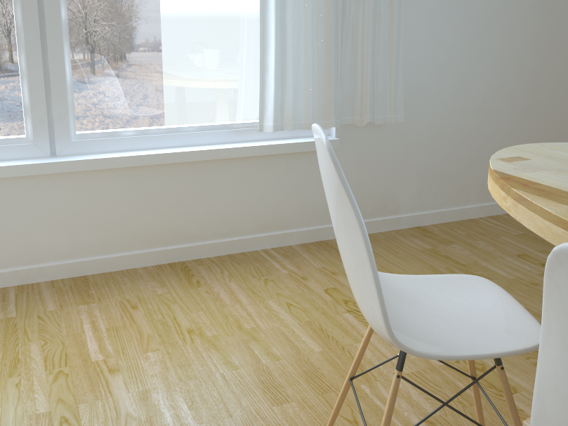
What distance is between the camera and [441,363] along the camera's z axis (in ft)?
7.03

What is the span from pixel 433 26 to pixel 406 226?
108 centimetres

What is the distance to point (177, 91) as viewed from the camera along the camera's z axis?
2.85m

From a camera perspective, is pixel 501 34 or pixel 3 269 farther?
pixel 501 34

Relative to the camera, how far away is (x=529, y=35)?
3496 millimetres

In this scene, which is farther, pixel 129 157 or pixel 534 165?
pixel 129 157

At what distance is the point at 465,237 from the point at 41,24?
2337 millimetres

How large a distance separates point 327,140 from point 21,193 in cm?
182

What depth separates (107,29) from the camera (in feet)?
8.66

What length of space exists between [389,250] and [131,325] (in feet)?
4.57

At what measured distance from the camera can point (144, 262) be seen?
290 centimetres

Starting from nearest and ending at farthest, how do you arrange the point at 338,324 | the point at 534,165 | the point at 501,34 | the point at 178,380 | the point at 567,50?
1. the point at 534,165
2. the point at 178,380
3. the point at 338,324
4. the point at 501,34
5. the point at 567,50

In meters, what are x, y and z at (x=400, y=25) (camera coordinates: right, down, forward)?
(0.58, -0.93, 3.06)

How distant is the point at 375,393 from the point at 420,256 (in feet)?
4.04

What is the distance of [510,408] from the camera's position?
139 centimetres

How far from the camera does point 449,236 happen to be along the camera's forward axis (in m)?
3.38

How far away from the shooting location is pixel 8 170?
2.50 metres

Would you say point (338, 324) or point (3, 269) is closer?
point (338, 324)

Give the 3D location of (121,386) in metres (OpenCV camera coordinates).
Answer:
(-0.51, 0.55, 1.97)

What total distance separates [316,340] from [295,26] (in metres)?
1.40

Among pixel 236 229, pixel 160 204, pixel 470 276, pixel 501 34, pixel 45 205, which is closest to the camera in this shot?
pixel 470 276

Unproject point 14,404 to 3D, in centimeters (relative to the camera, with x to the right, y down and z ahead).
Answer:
(-81, 58, 187)

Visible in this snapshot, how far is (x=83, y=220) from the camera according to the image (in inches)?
108
